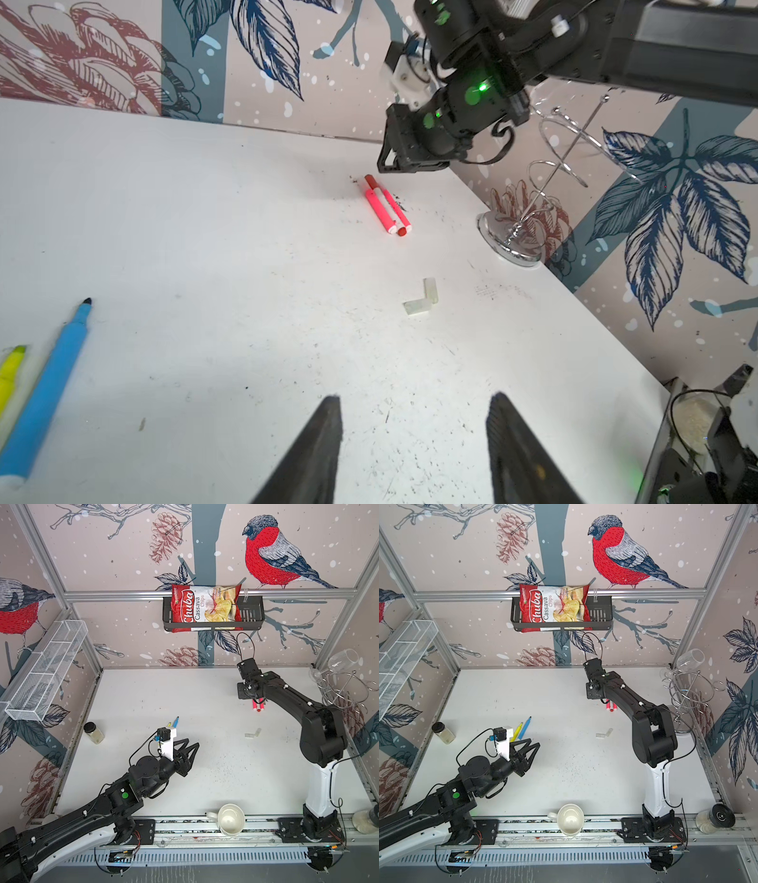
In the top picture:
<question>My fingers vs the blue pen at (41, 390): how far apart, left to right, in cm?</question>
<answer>It comes to 23.7 cm left.</answer>
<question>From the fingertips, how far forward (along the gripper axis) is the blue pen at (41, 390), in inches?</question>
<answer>3.2 in or so.</answer>
